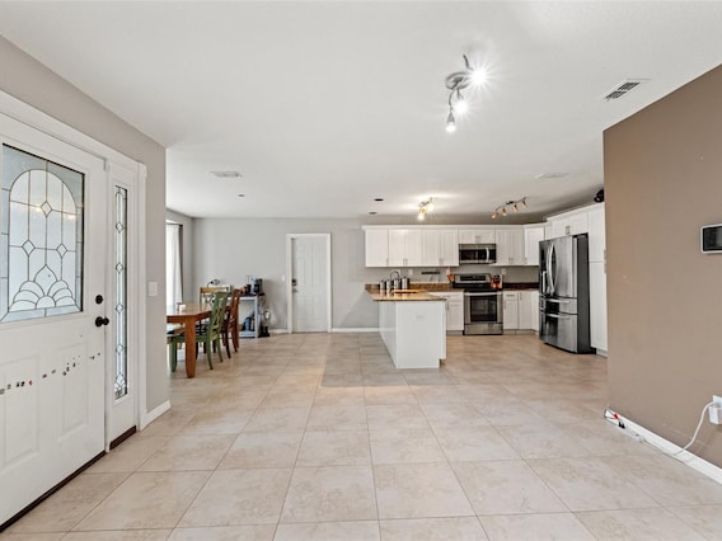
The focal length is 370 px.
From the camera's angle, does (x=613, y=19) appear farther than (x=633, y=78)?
No

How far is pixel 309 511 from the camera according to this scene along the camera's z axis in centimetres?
189

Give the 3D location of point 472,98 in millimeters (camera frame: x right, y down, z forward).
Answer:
(746, -1152, 2462)

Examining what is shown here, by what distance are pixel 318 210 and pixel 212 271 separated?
104 inches

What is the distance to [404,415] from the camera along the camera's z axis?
10.2 feet

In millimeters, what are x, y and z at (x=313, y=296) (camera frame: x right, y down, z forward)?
(-975, 536, 7632)

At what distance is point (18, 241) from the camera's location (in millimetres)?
1915

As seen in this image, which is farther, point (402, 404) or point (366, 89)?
point (402, 404)

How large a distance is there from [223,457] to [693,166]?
11.5ft

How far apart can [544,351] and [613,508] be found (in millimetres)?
4006

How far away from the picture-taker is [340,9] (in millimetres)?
1627

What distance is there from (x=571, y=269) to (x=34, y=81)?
5866 mm

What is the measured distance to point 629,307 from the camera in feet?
9.08

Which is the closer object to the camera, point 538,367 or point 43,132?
point 43,132

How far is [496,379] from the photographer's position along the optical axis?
4157 mm

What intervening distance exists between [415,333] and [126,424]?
10.0 ft

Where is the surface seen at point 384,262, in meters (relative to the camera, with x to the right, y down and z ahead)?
(0.47, -0.16, 7.28)

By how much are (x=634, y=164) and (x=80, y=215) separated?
12.5 ft

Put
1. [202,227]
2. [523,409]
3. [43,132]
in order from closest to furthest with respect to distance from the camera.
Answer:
[43,132]
[523,409]
[202,227]

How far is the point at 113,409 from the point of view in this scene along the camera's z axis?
2627mm

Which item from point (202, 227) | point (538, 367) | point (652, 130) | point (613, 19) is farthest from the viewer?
point (202, 227)

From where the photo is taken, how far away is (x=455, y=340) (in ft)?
21.5

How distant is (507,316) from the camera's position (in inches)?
277
